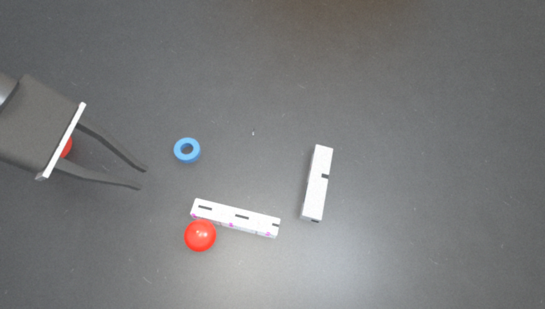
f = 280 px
Give me the depth of the box near (235, 218).
1) 1.218 m
2) 0.600 m
Answer:
2
Give me the depth of the point at (482, 48).
1) 0.991 m
2) 0.398 m
3) 0.628 m
Answer:
1
Give me the depth of the point at (193, 154).
1) 0.470 m
2) 0.683 m
Answer:
2
Give me the depth of the point at (269, 37).
1) 0.596 m
2) 0.390 m
3) 0.255 m
4) 0.911 m
Answer:
4
Give me the depth of the point at (98, 276).
1) 0.566 m
2) 0.404 m
Answer:
1
Give me the depth of the point at (203, 307).
1) 0.368 m
2) 0.560 m
Answer:
2
